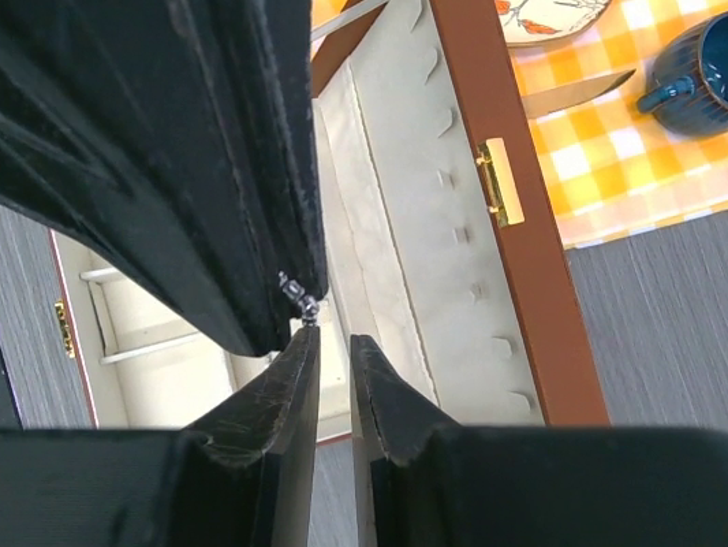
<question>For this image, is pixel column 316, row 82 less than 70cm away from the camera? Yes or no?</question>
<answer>yes</answer>
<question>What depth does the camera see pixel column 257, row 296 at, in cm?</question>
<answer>about 6.6cm</answer>
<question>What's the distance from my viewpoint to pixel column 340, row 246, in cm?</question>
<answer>about 35.0cm</answer>
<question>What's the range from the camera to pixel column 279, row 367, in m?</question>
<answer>about 0.113m</answer>
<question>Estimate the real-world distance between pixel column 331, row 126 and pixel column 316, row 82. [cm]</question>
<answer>about 2.8cm</answer>
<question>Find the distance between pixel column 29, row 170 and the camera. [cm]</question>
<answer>about 6.5cm</answer>
